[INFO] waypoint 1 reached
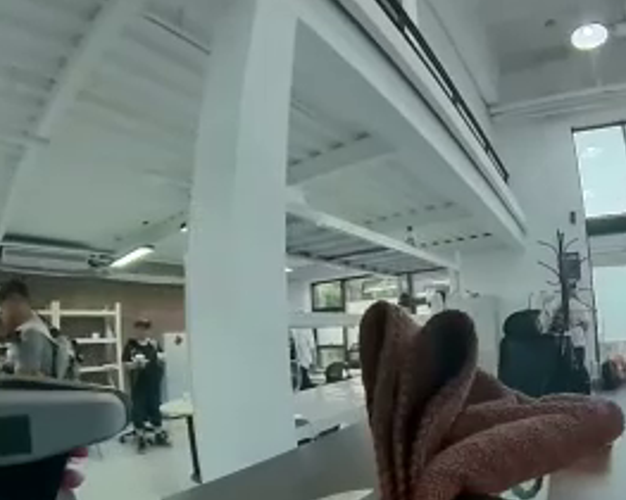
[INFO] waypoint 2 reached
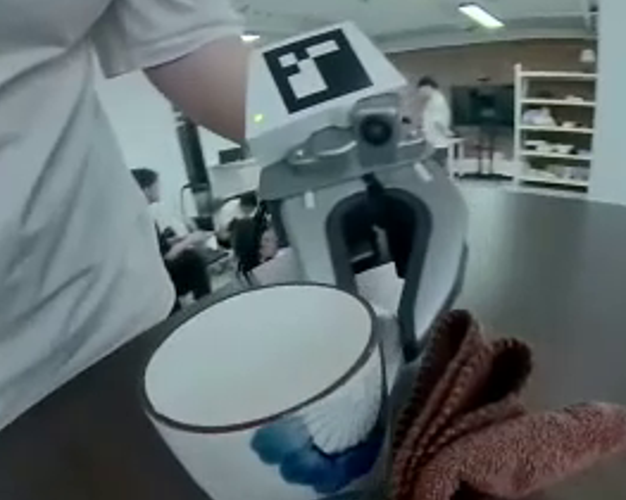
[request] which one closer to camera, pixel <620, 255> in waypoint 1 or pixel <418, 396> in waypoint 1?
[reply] pixel <418, 396> in waypoint 1
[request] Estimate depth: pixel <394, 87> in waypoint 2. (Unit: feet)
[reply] 0.6
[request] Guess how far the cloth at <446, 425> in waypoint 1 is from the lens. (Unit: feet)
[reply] 0.3
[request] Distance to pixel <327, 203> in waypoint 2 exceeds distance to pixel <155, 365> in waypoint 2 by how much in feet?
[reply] 0.2
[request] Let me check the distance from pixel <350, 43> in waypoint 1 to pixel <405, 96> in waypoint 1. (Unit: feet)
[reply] 2.1
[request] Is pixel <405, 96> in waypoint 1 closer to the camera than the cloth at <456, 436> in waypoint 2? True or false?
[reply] false
